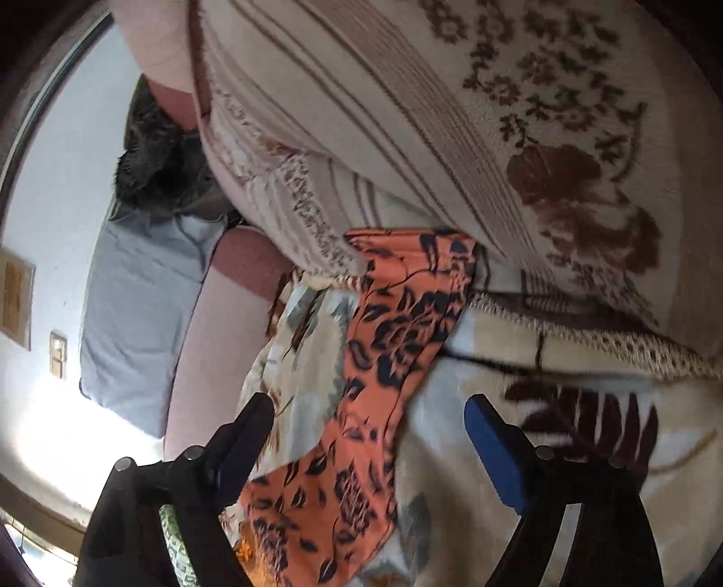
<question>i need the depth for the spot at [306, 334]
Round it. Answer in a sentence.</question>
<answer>Relative to the camera, the spot at [306, 334] sits at a depth of 37 cm.</answer>
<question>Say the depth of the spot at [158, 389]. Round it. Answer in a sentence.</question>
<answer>The distance from the camera to the spot at [158, 389] is 57 cm.</answer>
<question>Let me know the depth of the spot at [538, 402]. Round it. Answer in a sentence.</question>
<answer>The spot at [538, 402] sits 11 cm from the camera.</answer>
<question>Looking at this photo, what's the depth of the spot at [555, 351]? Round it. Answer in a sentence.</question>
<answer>The spot at [555, 351] is at a depth of 12 cm.</answer>
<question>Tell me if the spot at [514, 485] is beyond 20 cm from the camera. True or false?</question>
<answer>false</answer>
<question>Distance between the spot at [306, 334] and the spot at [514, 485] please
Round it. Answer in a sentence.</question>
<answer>The distance of the spot at [306, 334] from the spot at [514, 485] is about 34 cm.</answer>
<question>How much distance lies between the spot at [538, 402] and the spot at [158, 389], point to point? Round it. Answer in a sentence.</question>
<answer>Measured in 3D, the distance from the spot at [538, 402] to the spot at [158, 389] is 80 cm.</answer>
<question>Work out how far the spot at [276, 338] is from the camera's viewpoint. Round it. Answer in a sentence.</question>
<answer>The spot at [276, 338] lies at roughly 46 cm from the camera.</answer>
